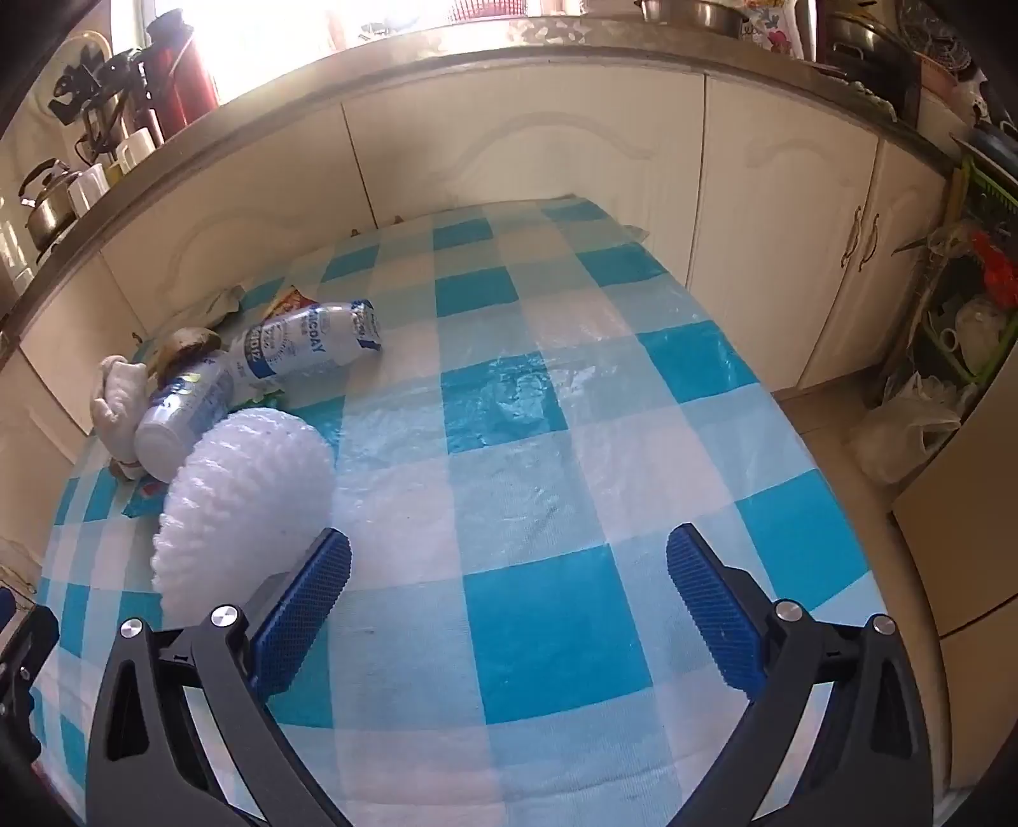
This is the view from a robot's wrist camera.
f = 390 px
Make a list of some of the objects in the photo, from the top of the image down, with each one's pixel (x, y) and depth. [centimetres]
1. white plastic bottle: [309, 338]; 19.2 cm
2. white textured plastic bowl: [251, 497]; 10.8 cm

